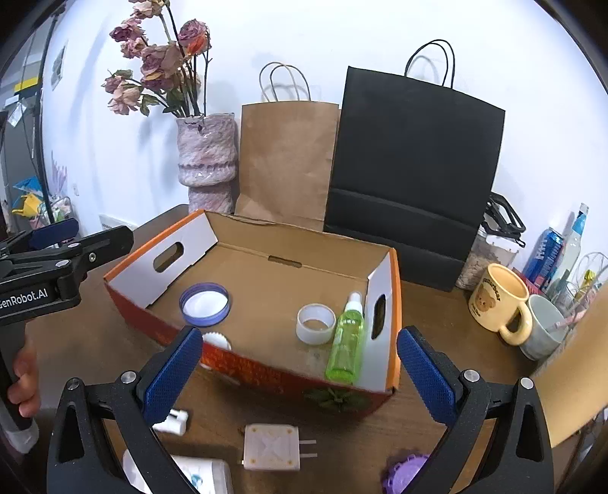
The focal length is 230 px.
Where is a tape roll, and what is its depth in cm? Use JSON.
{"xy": [322, 312], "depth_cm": 27.6}
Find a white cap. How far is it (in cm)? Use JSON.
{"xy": [353, 304], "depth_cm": 28.1}
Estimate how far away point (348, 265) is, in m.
0.356
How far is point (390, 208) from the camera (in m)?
0.333
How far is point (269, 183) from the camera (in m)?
0.427
